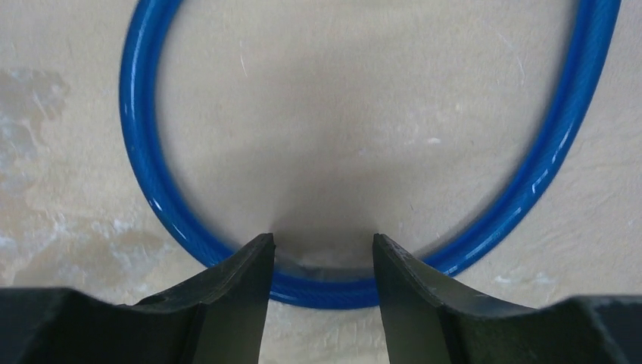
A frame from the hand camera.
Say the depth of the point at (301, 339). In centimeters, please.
16.3 cm

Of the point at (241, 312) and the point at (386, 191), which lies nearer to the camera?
the point at (241, 312)

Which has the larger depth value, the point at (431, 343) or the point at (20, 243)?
the point at (20, 243)

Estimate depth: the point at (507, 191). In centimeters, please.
14.3 cm

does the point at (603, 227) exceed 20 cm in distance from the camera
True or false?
false

